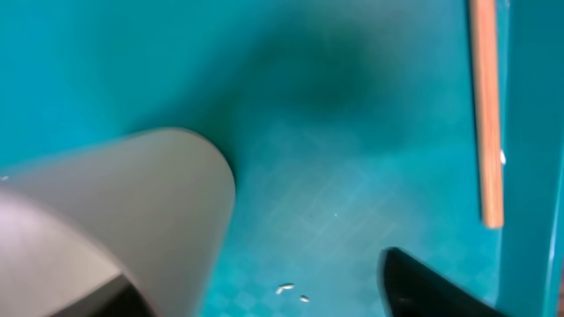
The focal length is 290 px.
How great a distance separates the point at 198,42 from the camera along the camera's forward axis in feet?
0.410

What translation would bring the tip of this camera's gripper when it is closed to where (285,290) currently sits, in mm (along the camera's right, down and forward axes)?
(3, 41, 68)

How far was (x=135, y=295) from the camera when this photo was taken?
68 millimetres

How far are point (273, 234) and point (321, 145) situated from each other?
0.181ft

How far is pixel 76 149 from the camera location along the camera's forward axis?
15.6 cm

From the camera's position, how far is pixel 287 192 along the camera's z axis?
142 millimetres

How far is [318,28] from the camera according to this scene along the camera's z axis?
0.115 m

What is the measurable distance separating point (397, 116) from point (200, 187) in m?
0.087

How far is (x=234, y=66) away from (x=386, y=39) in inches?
2.50

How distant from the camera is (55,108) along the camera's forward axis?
0.149 meters

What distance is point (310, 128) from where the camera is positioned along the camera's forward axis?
0.424ft

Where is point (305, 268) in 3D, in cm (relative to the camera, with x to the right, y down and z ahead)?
(1.4, 6.0, 15.6)

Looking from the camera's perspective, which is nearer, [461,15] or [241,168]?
[461,15]

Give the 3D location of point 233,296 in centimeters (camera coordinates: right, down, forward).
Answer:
(-2.7, 8.4, 17.1)

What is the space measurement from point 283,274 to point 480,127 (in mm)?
120

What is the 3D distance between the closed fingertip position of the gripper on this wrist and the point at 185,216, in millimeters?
34

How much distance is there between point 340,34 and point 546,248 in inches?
4.81

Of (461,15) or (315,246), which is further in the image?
(315,246)

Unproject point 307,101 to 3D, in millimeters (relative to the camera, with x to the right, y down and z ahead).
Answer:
(12, -24, 126)

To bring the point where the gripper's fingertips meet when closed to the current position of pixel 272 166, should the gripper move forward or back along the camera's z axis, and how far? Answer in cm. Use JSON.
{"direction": "forward", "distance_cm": 4.4}

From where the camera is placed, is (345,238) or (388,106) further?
(345,238)

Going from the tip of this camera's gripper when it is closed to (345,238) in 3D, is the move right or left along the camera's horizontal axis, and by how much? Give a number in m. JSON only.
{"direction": "right", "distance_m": 0.034}

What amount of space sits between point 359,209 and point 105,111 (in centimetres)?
13.6

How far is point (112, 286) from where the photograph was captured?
65 millimetres

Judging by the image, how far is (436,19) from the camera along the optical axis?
0.107m
